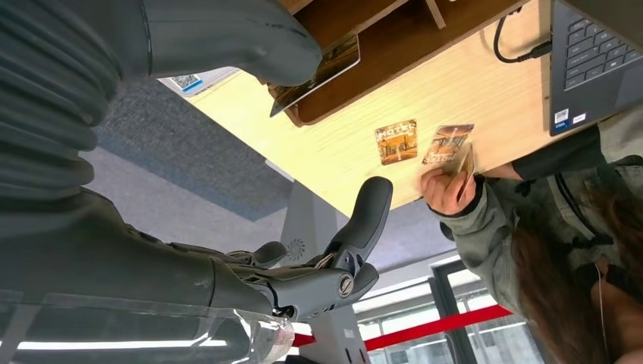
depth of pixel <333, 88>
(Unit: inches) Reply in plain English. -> Pixel <333, 88> has a depth from the camera of 8.5 in.
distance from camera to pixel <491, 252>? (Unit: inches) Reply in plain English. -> In this image, the depth of pixel <491, 252> is roughly 27.4 in.
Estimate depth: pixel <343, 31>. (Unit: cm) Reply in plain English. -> Pixel <343, 31> has a depth from the camera of 19.1 cm.
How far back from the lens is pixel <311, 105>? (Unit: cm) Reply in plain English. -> The camera sees pixel <311, 105> at a depth of 22.2 cm.
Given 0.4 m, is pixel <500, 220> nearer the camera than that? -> No.
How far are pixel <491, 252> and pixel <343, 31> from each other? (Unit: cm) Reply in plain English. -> From pixel <491, 252> to pixel <343, 31> it is 65.4 cm.
